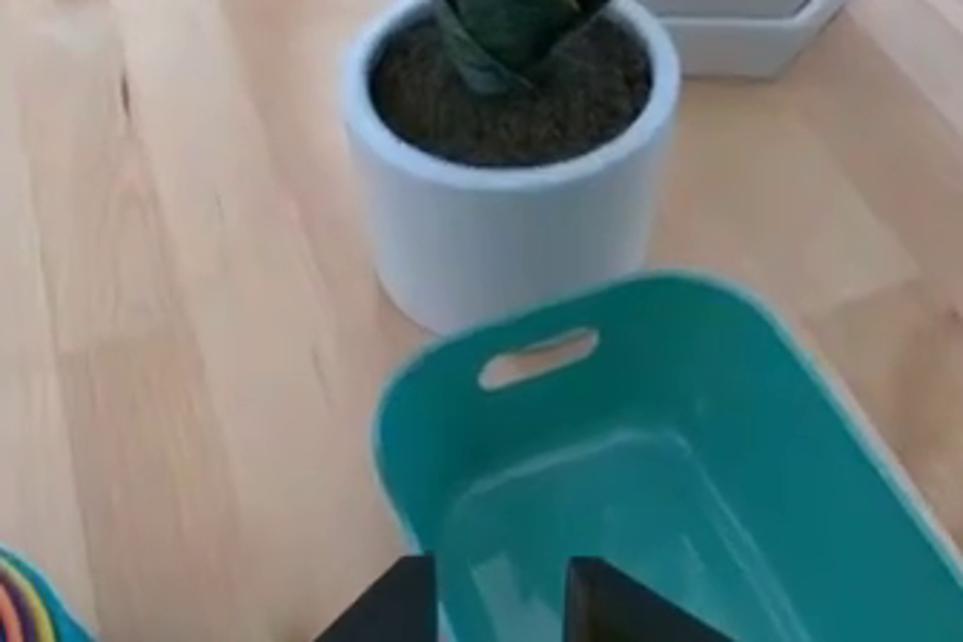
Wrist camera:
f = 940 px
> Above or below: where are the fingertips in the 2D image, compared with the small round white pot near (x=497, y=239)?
below
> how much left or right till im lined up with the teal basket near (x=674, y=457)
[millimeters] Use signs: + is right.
+63
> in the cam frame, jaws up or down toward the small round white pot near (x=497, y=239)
up
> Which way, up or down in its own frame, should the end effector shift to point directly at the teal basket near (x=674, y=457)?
down
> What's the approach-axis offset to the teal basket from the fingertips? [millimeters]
153
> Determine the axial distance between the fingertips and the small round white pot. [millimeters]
159
